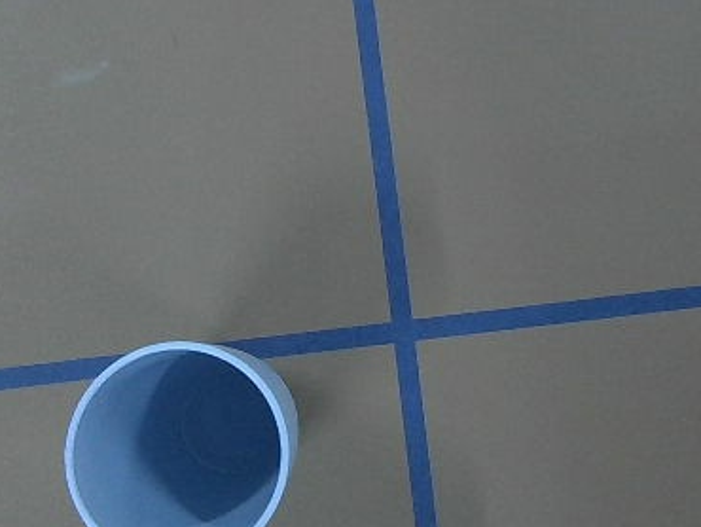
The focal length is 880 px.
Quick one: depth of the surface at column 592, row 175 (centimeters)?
41.1 centimetres
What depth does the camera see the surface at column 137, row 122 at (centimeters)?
42.7 centimetres
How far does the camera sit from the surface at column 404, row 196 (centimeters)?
41.7 centimetres
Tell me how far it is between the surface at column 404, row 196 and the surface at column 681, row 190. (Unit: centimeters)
13.0 centimetres
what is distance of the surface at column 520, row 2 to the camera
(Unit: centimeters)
41.8 centimetres
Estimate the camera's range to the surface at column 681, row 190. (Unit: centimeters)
40.8 centimetres
